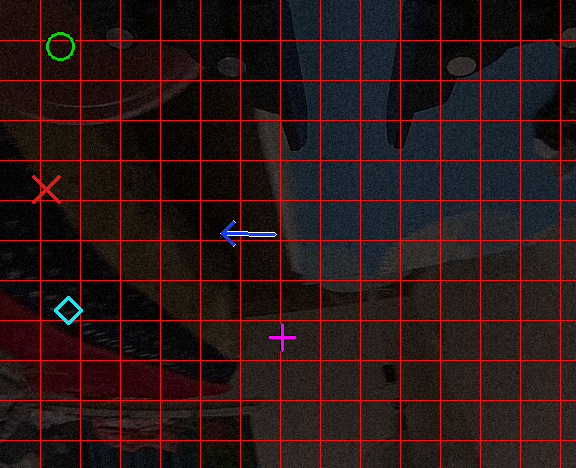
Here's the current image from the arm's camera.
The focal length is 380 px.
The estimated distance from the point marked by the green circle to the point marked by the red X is 6 inches.
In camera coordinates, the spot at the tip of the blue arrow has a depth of 47 inches.
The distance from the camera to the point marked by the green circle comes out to 11 inches.
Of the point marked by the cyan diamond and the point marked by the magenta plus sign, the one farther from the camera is the point marked by the magenta plus sign.
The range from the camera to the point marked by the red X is 13 inches.
